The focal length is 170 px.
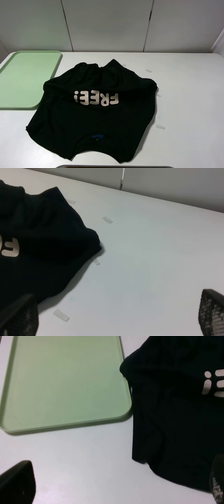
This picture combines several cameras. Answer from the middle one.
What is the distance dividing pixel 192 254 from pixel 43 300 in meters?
0.363

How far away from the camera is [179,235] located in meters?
0.493

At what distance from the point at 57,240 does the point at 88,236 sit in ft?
0.223

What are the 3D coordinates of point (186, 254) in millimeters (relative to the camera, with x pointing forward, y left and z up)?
(446, -188, -21)

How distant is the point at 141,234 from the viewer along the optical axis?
48.2 cm

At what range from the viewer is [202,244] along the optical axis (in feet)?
1.538

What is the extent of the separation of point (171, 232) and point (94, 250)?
9.06 inches

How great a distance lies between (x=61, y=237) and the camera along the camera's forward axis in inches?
14.62

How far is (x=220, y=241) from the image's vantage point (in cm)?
48.1

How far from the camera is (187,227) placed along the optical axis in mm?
516

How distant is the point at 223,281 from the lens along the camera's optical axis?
39.5cm

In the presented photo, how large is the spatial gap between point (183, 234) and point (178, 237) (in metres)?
0.023

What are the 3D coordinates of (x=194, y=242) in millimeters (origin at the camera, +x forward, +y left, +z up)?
(473, -221, 8)

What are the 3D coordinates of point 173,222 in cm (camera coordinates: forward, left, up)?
(53.0, -18.6, 7.1)

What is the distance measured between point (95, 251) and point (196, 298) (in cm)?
24.2

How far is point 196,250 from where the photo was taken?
455 millimetres

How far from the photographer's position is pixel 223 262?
1.417 ft
